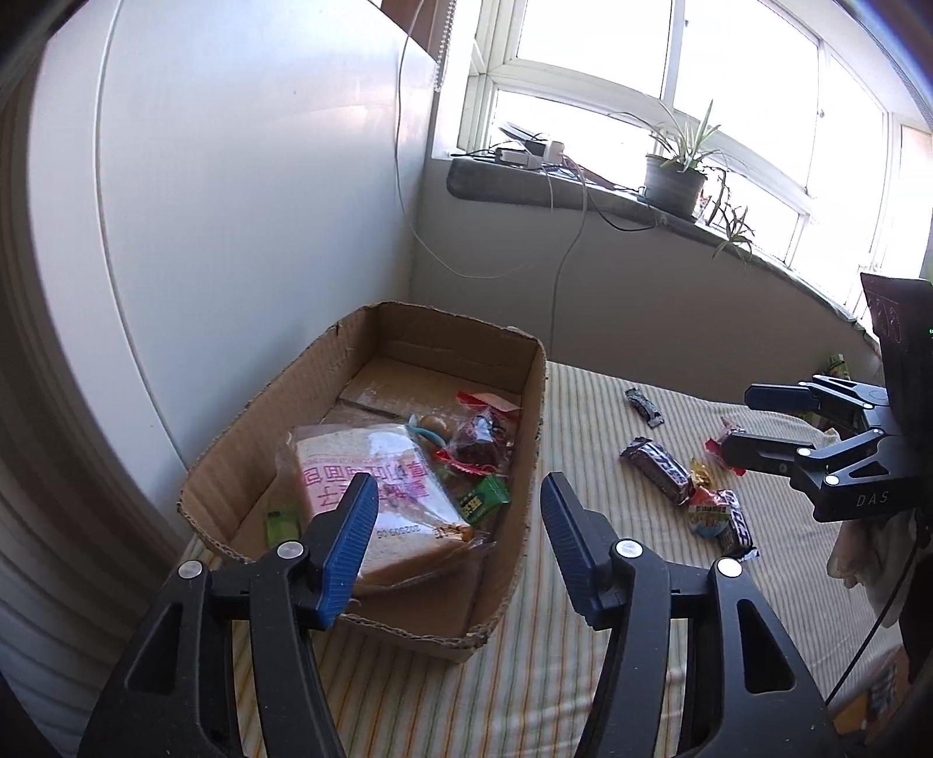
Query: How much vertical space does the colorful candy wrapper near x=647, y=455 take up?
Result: 0.8 inches
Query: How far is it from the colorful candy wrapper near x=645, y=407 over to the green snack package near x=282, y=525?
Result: 13.8 inches
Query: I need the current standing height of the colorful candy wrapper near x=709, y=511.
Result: 0.9 inches
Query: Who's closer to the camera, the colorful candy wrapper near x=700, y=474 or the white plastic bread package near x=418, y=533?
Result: the white plastic bread package
